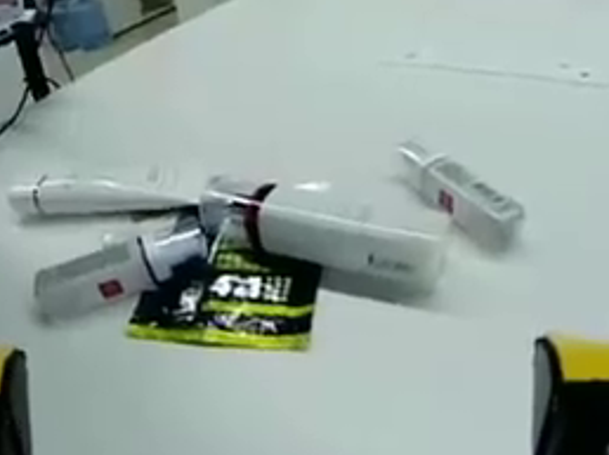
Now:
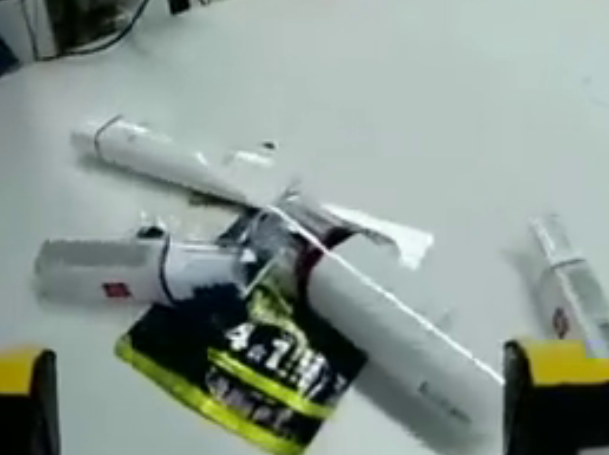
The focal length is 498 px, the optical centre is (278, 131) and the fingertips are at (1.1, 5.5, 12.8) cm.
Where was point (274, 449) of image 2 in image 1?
[283, 345]
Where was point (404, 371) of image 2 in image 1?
[353, 256]
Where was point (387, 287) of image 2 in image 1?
[314, 210]
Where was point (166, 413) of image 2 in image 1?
[187, 355]
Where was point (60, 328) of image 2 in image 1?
[67, 337]
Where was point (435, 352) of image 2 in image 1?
[369, 232]
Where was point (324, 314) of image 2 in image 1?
[277, 249]
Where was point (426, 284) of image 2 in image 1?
[340, 197]
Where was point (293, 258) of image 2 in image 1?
[238, 219]
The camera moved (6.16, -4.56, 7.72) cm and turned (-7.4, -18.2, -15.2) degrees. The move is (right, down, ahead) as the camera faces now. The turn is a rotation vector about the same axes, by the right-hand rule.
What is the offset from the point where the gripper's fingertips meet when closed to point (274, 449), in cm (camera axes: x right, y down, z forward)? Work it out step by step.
Same point in image 1: (283, 345)
Lens distortion: too large to triangulate
Depth ≈ 18.7 cm
Right of the camera ≈ -0.2 cm
Down from the camera ≈ 14.1 cm
Offset = (right, down, depth) - fingertips = (-0.2, 14.1, 18.7) - (1.1, 5.5, 12.8) = (-1.3, 8.6, 5.9) cm
Between the fingers? no
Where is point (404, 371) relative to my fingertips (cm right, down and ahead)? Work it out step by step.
Same point in image 1: (353, 256)
Lens distortion: too large to triangulate
Depth ≈ 19.7 cm
Right of the camera ≈ 5.6 cm
Down from the camera ≈ 10.7 cm
Offset = (right, down, depth) - fingertips = (5.6, 10.7, 19.7) - (1.1, 5.5, 12.8) = (4.5, 5.2, 6.9) cm
Between the fingers? no
